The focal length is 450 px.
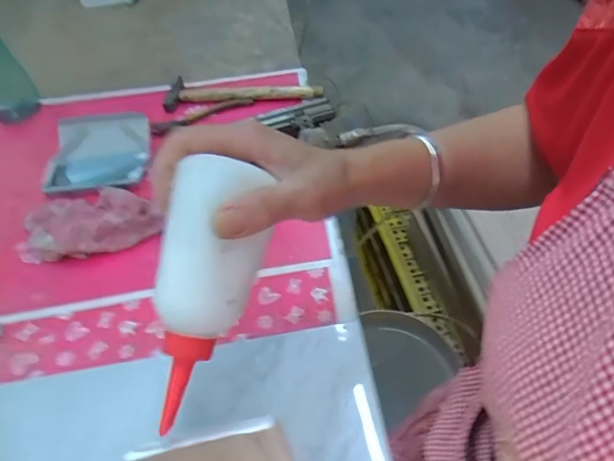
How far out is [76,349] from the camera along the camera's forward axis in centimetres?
47.5

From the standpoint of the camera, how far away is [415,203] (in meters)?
0.353

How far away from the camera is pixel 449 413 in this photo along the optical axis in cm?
40.6

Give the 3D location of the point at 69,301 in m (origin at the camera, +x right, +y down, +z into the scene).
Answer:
(-0.254, 0.076, 0.510)

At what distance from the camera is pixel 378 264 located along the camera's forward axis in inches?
43.87

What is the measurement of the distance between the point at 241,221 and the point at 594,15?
24.7cm

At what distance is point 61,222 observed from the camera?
0.560 metres

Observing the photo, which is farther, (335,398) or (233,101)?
(233,101)

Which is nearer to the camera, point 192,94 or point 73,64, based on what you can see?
point 192,94

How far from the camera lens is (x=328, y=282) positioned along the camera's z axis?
48.8cm

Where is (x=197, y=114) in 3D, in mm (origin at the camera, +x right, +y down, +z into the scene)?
(-166, -179, 714)

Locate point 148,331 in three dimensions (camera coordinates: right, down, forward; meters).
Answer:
(-0.159, 0.103, 0.473)

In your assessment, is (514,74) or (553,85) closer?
(553,85)

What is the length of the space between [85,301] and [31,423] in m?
0.142

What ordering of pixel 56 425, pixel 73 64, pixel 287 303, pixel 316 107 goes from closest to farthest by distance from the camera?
pixel 56 425 → pixel 287 303 → pixel 316 107 → pixel 73 64

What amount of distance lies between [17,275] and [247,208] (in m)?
0.413

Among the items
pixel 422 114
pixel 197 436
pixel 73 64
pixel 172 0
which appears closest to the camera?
pixel 197 436

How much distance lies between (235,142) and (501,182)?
21.6 cm

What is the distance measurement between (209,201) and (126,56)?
30.12 inches

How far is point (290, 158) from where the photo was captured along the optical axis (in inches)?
11.23

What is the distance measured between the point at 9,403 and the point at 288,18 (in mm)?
843

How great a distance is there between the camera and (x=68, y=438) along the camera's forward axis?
381mm

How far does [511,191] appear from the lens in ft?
1.188
